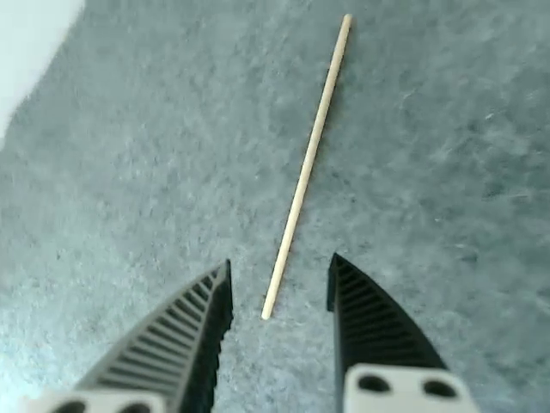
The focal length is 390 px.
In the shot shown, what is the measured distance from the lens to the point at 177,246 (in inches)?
10.63

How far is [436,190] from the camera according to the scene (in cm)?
20.7

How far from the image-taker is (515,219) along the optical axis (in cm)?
19.3

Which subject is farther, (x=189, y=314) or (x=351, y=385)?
(x=189, y=314)

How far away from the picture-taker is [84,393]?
2.84 inches

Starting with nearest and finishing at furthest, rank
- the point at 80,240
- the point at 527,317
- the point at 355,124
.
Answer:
the point at 527,317
the point at 355,124
the point at 80,240

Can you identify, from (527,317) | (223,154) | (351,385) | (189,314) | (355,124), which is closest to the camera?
(351,385)

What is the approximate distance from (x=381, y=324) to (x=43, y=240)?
314 mm

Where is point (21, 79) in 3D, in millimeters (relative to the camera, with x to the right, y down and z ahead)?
(-216, -110, 332)

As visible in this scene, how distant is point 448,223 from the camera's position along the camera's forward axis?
204 millimetres

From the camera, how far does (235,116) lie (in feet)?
0.85

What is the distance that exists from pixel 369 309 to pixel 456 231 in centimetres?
12.5

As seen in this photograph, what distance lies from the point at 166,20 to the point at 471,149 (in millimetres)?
226

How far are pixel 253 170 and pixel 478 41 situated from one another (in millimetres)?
143

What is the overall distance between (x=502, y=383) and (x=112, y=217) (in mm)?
269

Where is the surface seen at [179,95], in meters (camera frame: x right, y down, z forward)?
(-0.067, -0.080, 0.276)

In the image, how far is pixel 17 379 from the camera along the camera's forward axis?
32.8cm

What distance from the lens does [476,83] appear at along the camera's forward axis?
202 mm

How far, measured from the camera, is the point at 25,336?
326 mm

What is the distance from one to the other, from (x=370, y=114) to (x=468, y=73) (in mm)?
53

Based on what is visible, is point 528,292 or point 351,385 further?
point 528,292

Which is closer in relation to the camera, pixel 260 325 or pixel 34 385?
pixel 260 325

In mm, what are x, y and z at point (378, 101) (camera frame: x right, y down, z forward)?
(60, -61, 221)
